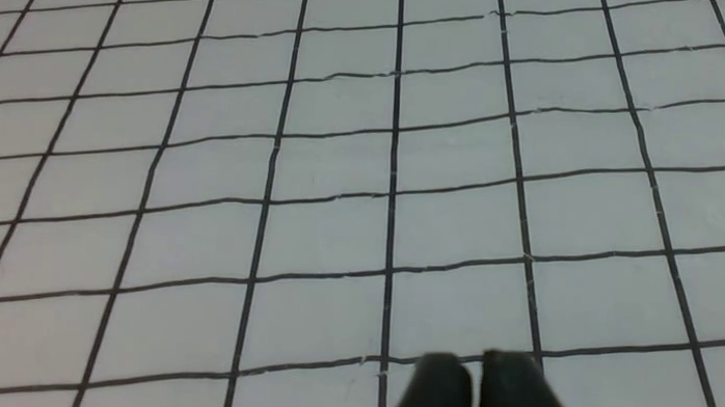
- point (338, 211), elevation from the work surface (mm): 0
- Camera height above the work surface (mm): 233
